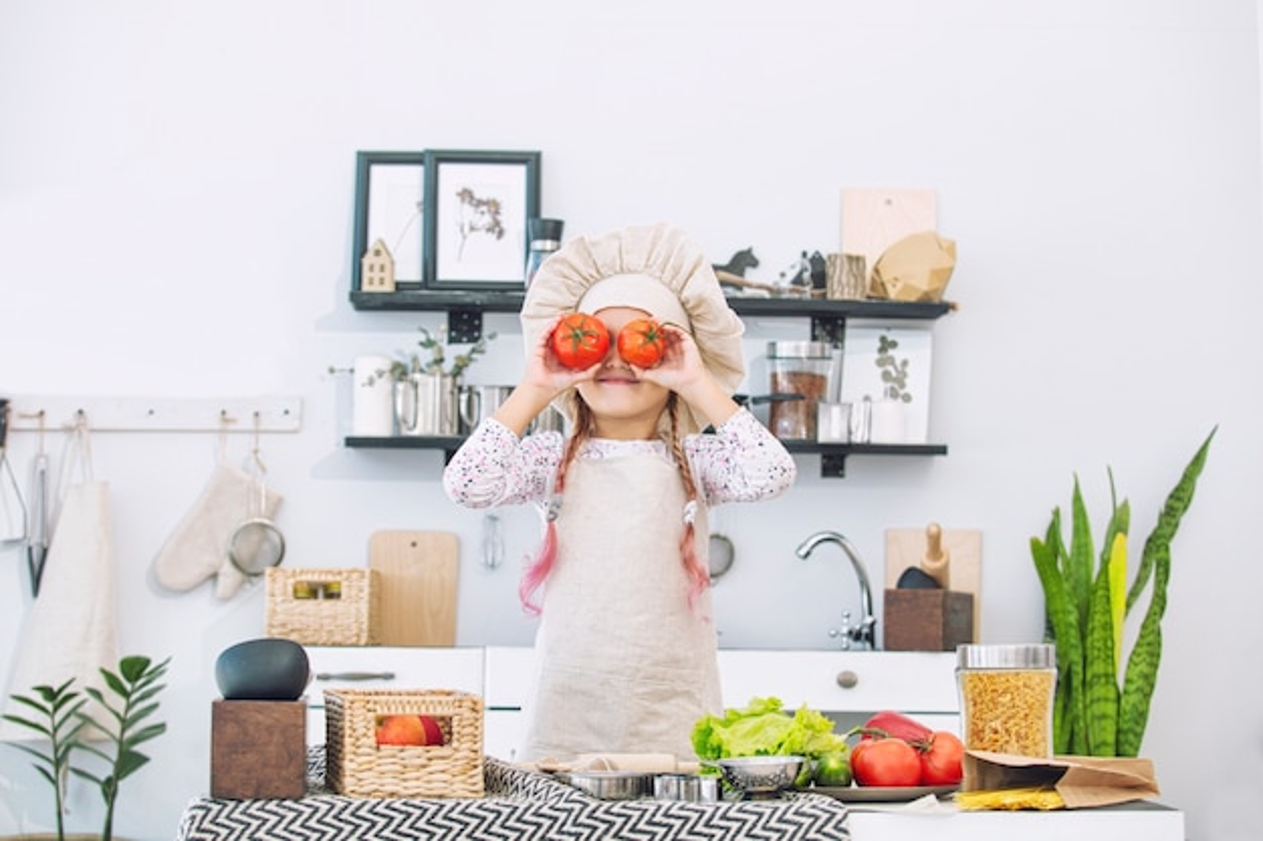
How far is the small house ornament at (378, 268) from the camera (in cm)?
404.3
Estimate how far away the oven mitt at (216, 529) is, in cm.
408.6
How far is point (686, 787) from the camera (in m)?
1.704
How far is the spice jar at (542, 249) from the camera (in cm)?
399.0
